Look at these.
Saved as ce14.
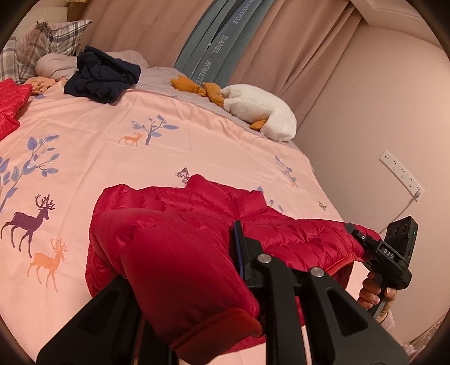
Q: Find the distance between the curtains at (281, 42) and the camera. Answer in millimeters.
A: It's 1022 mm away.
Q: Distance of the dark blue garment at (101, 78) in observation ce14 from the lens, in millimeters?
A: I'd say 393 mm.
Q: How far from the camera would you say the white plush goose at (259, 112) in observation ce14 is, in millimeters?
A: That's 828 mm.
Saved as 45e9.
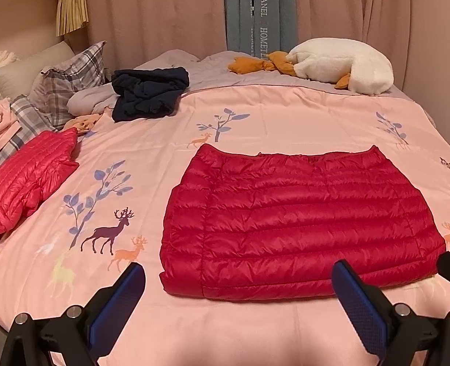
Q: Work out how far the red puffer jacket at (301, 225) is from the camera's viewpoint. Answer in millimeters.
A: That's 254 mm.
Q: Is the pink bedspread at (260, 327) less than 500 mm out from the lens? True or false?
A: True.
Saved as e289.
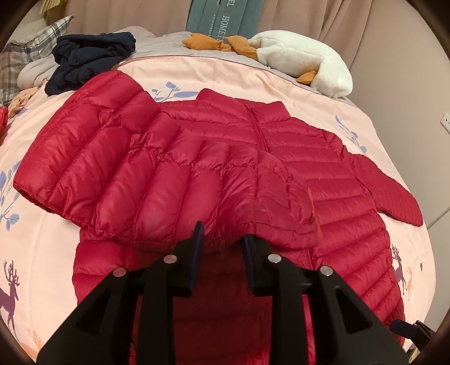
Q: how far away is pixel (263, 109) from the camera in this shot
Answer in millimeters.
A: About 310 mm.
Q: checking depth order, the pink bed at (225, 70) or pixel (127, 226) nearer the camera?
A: Pixel (127, 226) sits closer.
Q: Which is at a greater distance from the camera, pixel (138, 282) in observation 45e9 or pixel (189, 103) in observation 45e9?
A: Pixel (189, 103) in observation 45e9 is farther.
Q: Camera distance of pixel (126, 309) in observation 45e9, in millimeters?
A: Pixel (126, 309) in observation 45e9 sits about 81 mm away.
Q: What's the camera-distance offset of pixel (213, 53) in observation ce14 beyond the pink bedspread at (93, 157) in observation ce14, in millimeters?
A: Roughly 786 mm farther from the camera.
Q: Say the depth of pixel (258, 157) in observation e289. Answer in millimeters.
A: It's roughly 170 mm from the lens.
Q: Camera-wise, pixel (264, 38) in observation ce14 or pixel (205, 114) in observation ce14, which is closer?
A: Should be pixel (205, 114) in observation ce14.
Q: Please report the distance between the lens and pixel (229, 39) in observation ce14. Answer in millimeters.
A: Roughly 984 mm.
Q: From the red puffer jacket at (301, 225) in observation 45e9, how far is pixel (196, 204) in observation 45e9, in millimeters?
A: Close to 139 mm.
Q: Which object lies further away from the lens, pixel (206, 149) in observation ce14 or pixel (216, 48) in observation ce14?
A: Pixel (216, 48) in observation ce14 is deeper.
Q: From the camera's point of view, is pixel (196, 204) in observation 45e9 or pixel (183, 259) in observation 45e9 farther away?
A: I think pixel (196, 204) in observation 45e9.
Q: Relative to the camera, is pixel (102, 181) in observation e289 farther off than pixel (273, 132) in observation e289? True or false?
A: False.
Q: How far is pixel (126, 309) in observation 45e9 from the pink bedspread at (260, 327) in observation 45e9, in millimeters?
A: 198 mm
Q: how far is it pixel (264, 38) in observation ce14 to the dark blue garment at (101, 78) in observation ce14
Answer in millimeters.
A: Looks like 1259 mm.
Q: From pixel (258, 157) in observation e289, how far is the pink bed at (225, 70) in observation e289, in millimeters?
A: The distance is about 382 mm.
